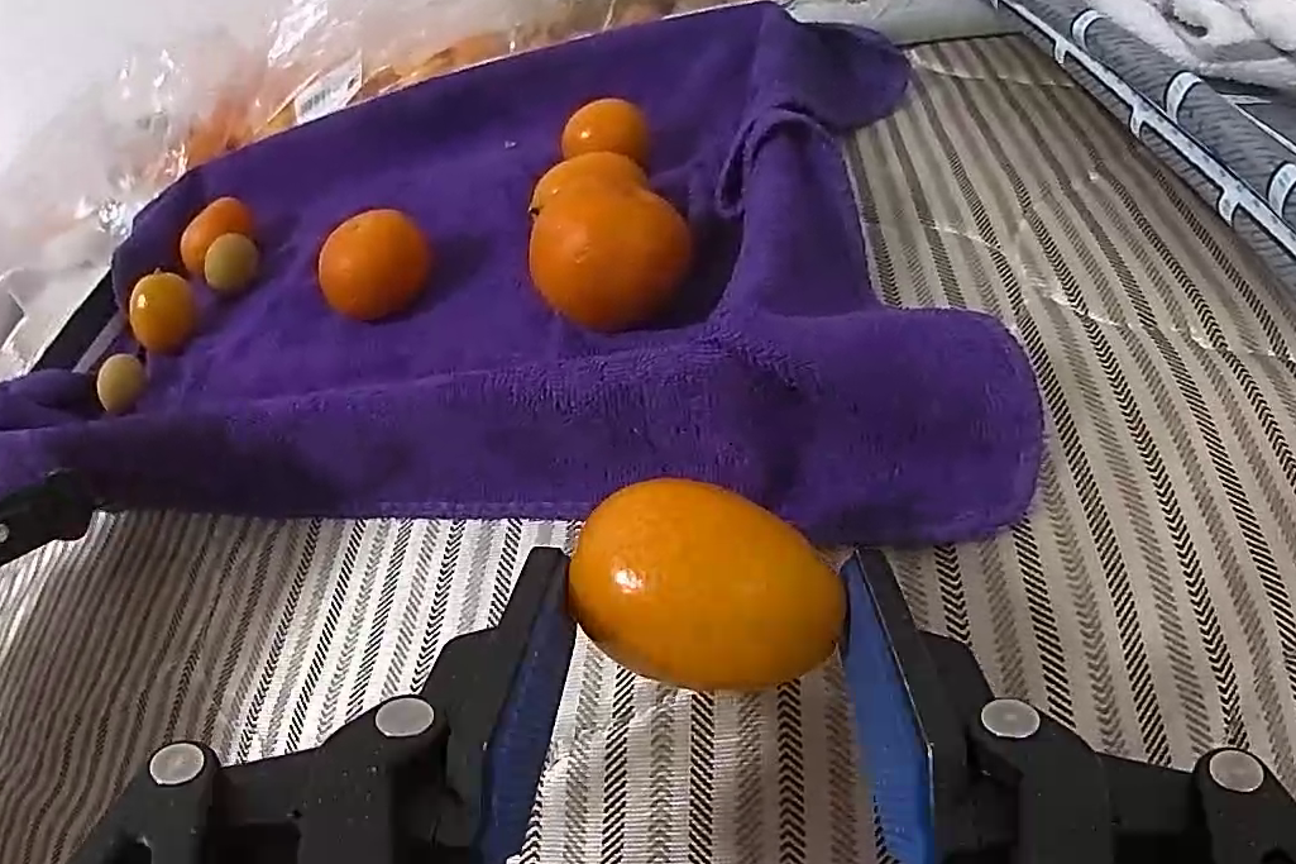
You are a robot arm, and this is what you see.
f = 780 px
When the purple towel and the oval orange fruit near 611,249 are compared by camera distance, the farther is the oval orange fruit.
To grasp the oval orange fruit near 611,249, the gripper must open about 1.6 inches.
From the purple towel near 850,415 to the oval orange fruit near 611,249 it is 3.0 inches.
